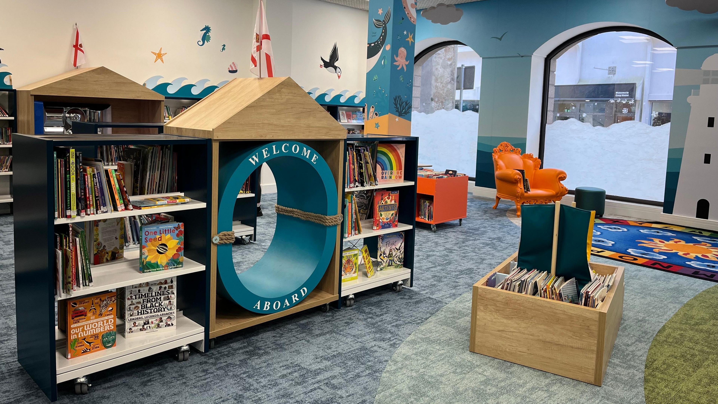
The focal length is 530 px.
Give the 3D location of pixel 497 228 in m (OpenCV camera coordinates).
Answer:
(1.90, 0.36, 7.23)

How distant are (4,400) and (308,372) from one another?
57.8 inches

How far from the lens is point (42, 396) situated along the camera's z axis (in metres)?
2.56

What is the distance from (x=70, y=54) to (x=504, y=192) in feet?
21.9

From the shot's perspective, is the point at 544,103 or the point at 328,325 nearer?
the point at 328,325

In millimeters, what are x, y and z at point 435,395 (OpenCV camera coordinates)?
(395, 1001, 2730)

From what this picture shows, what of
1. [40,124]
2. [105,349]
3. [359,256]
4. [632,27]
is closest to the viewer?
[105,349]

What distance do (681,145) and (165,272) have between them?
7624 mm

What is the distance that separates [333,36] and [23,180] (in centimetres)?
846

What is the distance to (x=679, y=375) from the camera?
304 cm

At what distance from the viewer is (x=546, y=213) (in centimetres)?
328

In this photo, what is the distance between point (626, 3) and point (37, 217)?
28.4 ft

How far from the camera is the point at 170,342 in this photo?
9.55ft

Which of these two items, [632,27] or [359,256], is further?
[632,27]

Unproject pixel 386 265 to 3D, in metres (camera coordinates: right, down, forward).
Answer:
(0.23, 0.53, 4.40)

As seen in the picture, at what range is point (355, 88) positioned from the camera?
1101 centimetres

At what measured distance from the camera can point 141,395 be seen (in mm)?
2611

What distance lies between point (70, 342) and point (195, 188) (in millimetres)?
1017

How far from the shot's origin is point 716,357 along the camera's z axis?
329 centimetres

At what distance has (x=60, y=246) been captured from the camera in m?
2.50

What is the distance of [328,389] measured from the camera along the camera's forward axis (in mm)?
2750

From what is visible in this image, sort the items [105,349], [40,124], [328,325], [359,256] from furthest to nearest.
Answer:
[40,124] → [359,256] → [328,325] → [105,349]

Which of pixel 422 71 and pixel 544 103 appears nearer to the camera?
pixel 544 103
